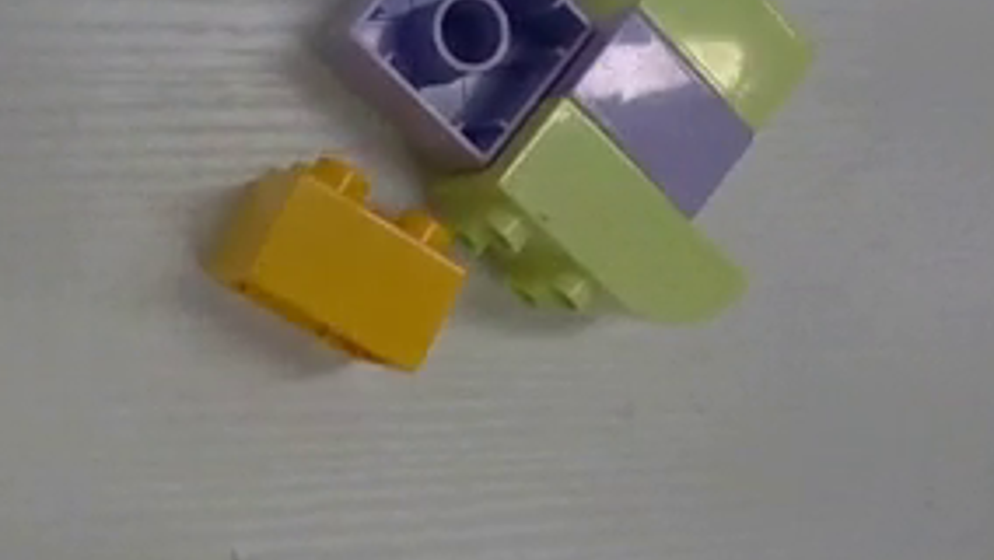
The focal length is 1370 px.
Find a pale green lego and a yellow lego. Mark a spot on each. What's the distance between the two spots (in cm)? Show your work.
Pale green lego: pixel (579, 232), depth ≈ 22.5 cm
Yellow lego: pixel (362, 278), depth ≈ 21.2 cm
Offset across the image ≈ 3.6 cm
Depth offset = 22.5 - 21.2 = 1.3 cm
Total distance = √(offset across the image² + depth offset²) = √(3.6² + 1.3²) = 3.8 cm
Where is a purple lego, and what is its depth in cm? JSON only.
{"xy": [456, 40], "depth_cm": 22.8}
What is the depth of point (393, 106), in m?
0.229
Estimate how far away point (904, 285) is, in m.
0.289
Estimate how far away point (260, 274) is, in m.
0.206
